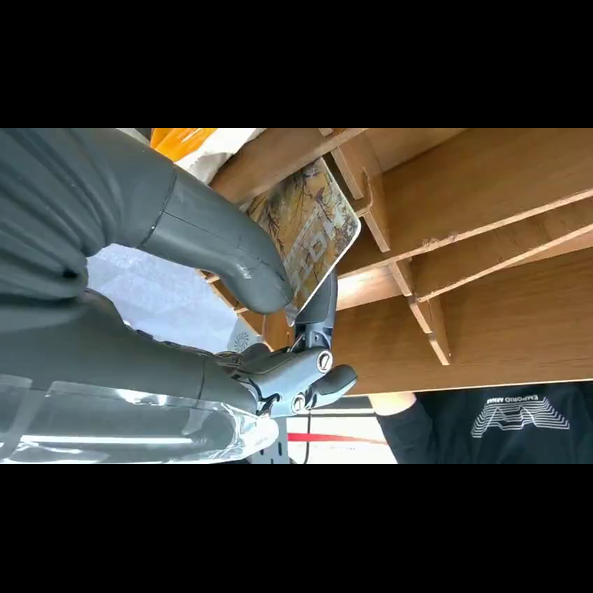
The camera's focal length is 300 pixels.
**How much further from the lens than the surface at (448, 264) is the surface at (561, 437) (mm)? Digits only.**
464

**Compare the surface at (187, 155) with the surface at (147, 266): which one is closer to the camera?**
surface at (187, 155)

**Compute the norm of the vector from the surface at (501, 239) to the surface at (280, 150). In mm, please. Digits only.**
96

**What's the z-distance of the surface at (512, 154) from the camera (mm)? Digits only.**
109

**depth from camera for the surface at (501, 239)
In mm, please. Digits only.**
120

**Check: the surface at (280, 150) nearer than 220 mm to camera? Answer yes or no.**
Yes

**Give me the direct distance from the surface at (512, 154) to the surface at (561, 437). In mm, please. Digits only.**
742

